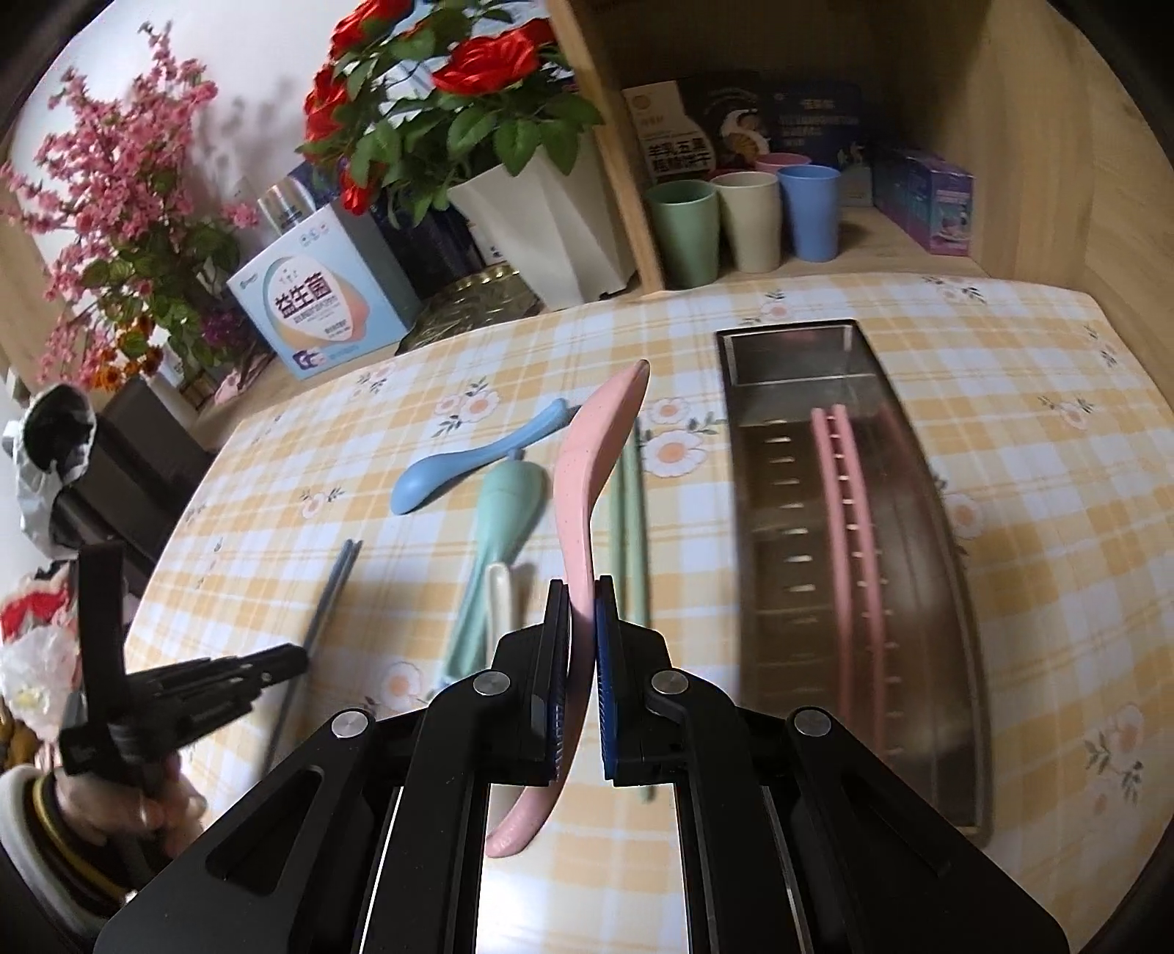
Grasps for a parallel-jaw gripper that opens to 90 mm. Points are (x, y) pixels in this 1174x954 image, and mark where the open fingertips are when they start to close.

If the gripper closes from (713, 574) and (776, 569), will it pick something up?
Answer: Yes

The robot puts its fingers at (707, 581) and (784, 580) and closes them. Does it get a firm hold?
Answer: Yes

